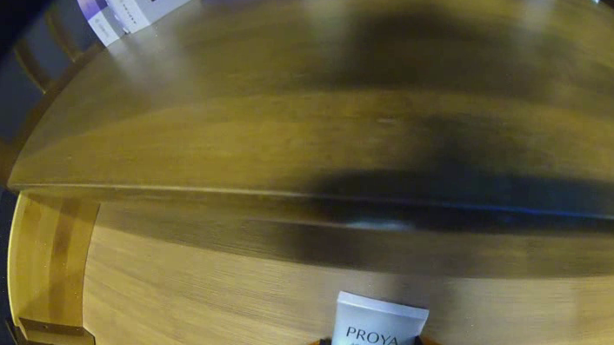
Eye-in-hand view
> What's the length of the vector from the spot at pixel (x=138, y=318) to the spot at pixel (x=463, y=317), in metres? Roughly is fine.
Close to 0.23 metres.
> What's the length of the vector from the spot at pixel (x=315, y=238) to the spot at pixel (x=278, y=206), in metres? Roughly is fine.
Close to 0.03 metres.
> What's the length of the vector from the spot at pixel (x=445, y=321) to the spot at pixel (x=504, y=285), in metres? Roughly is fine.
Close to 0.04 metres.
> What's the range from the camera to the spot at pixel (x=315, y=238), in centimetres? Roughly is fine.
16 centimetres.
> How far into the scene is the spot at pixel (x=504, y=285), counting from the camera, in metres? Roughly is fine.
Its depth is about 0.12 metres.
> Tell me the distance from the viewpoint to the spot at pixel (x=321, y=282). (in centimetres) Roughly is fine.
The camera is 15 centimetres from the spot at pixel (x=321, y=282).
